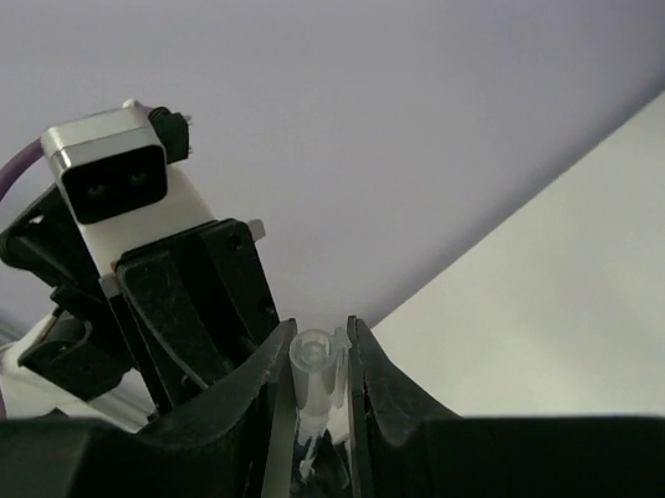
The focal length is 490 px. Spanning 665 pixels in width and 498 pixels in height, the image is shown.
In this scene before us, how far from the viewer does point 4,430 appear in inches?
1.33

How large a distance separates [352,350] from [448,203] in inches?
23.45

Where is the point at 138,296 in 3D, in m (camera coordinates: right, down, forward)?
(-0.081, 0.020, 0.206)

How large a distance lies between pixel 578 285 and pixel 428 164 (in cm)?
24.5

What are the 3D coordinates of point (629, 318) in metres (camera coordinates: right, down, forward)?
(0.274, 0.064, 0.442)

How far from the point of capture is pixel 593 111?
639 millimetres

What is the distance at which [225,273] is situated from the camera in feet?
0.75

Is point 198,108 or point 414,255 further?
point 414,255

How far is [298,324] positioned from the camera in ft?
2.49

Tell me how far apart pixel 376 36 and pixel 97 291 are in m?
0.42

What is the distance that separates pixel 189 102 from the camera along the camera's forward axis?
57.7cm

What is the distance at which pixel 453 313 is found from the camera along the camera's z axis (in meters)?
0.61

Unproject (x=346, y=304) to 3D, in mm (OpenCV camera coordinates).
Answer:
(21, 86, 750)

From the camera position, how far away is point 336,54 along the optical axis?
570mm

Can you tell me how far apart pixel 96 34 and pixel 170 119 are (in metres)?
0.38

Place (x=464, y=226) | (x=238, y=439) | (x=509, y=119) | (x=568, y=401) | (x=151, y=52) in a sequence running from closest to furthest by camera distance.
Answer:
1. (x=238, y=439)
2. (x=568, y=401)
3. (x=151, y=52)
4. (x=509, y=119)
5. (x=464, y=226)

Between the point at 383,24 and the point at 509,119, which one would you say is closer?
the point at 383,24

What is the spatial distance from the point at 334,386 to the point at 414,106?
54.2cm

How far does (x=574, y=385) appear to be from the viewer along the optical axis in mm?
440

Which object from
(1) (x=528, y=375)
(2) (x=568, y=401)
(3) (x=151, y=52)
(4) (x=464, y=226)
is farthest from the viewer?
(4) (x=464, y=226)

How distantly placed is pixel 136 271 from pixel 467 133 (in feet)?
1.71

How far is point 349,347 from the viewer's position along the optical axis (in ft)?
0.38

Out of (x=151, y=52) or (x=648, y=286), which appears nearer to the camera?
(x=648, y=286)
